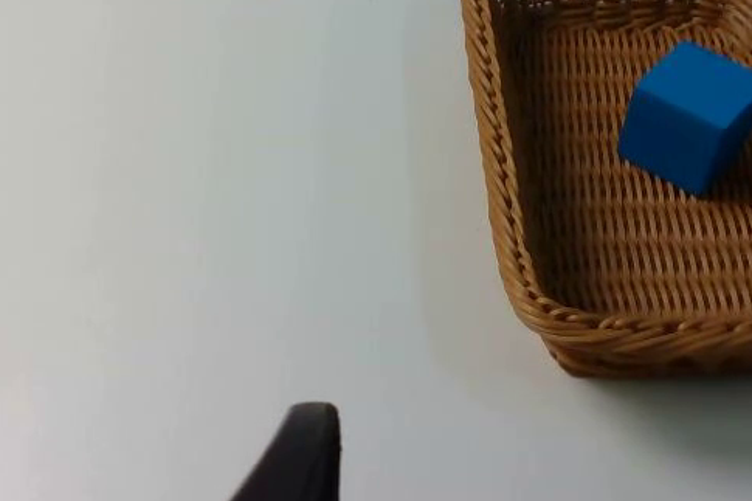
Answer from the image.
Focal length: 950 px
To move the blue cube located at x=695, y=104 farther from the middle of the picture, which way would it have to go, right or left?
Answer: right
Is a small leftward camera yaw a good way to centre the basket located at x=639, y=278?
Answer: no
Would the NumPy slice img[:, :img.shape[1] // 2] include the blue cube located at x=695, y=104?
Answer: no
